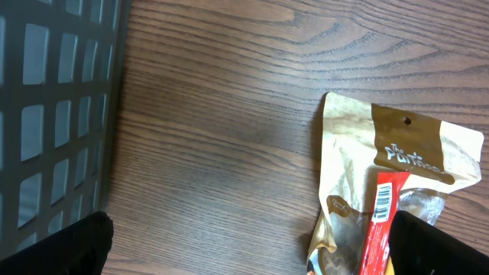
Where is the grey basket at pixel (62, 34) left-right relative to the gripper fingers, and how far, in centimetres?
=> 10.4 to the left
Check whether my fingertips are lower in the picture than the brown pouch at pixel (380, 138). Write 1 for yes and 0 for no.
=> 1
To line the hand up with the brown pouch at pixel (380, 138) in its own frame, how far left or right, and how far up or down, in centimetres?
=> 11.6 to the right, 2.1 down
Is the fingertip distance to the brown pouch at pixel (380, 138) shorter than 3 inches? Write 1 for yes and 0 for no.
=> 0
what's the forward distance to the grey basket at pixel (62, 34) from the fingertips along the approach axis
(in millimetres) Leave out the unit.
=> 80
